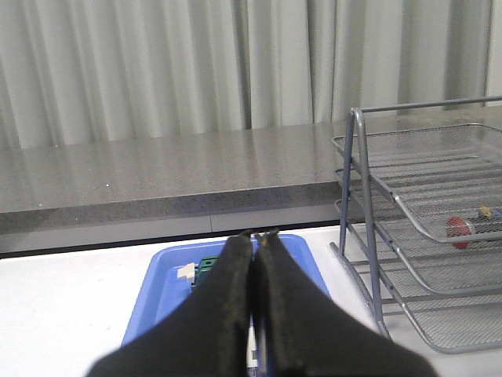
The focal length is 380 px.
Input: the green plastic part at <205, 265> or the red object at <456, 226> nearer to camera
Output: the red object
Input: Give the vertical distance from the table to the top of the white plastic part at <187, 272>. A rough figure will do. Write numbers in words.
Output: forty-four millimetres
